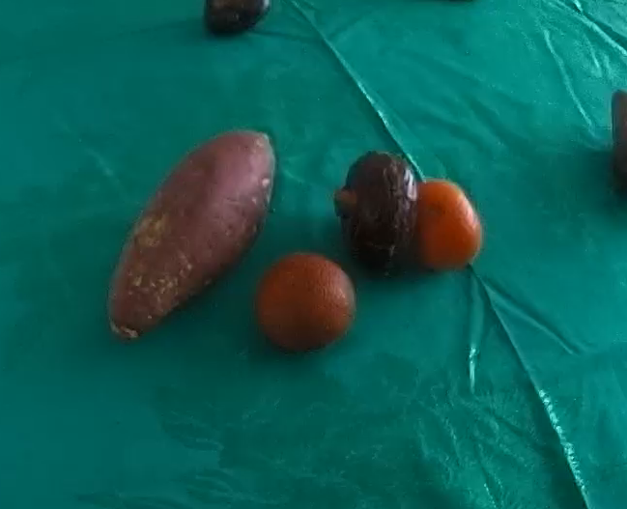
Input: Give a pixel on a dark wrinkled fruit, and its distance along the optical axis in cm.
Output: (378, 208), 20.2 centimeters
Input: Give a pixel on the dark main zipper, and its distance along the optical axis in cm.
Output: This photo doesn't show any dark main zipper.
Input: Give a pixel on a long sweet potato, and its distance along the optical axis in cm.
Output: (192, 230), 19.1 centimeters
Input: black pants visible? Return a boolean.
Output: false
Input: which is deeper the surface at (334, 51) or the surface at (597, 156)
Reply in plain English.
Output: Probably the surface at (334, 51).
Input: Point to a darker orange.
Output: (305, 299)
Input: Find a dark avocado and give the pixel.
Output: (236, 5)
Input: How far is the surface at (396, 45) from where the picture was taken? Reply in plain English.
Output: Its depth is about 34.7 centimeters.
